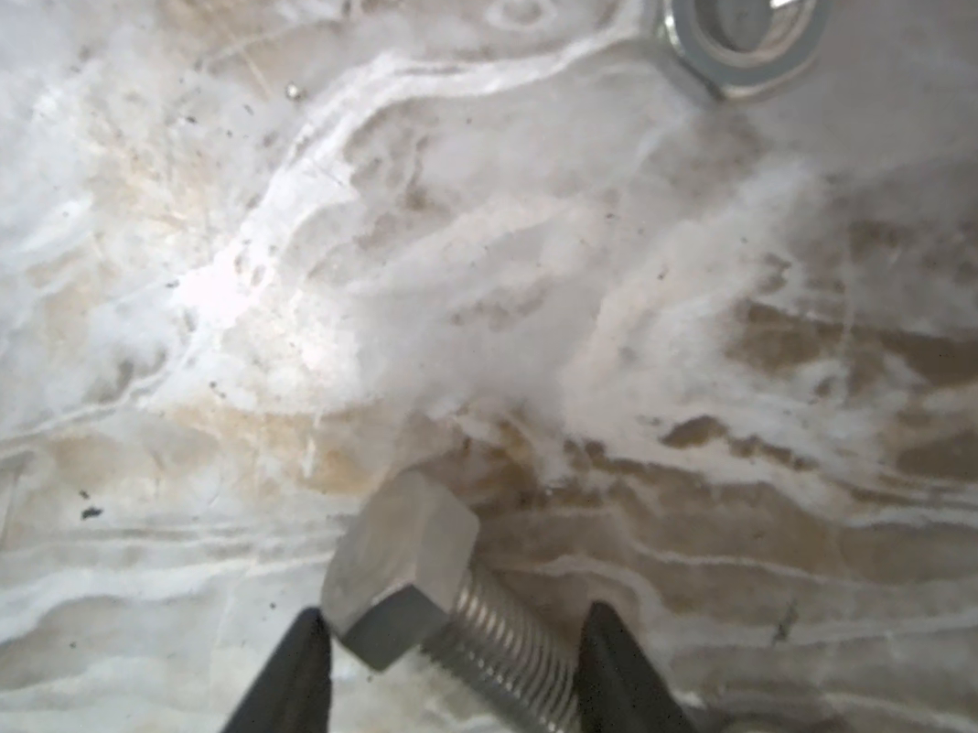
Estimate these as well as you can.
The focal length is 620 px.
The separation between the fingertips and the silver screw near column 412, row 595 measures 2.2 cm.
